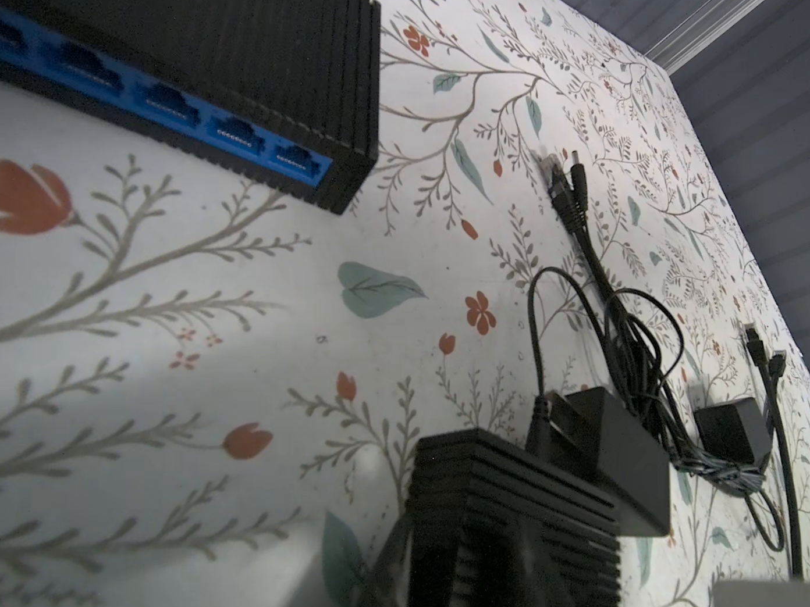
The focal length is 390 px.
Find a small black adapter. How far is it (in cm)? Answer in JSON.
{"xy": [602, 446], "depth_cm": 13.5}
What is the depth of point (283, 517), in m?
0.092
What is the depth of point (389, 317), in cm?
13.0
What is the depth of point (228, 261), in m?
0.103
